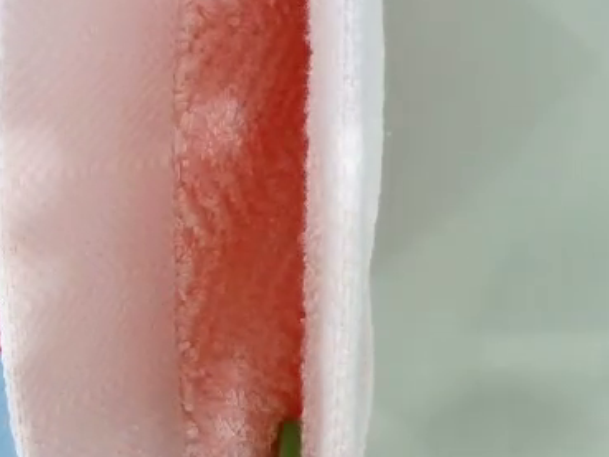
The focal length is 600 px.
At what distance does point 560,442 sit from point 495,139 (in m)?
0.258

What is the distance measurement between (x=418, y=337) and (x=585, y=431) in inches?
6.59

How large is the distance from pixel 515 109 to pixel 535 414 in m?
0.248

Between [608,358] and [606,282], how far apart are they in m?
0.064

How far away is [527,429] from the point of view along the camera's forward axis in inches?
18.01

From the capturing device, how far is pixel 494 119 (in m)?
0.439

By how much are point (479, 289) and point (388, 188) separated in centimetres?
10.6

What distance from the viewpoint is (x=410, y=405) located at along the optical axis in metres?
0.479

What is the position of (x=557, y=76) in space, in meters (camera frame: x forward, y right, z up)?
(0.423, 0.191, 0.120)

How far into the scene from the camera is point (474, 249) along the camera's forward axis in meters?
0.453

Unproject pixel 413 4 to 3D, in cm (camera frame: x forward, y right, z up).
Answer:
(44.3, 8.3, 17.7)

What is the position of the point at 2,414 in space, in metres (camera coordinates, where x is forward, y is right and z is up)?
(1.704, -0.985, -0.578)

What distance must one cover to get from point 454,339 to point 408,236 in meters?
0.091

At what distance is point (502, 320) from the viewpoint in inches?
17.87

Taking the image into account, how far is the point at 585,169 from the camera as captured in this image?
426 millimetres

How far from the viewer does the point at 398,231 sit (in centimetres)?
46.5

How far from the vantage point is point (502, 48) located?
0.431m

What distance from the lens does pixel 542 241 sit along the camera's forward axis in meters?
0.440
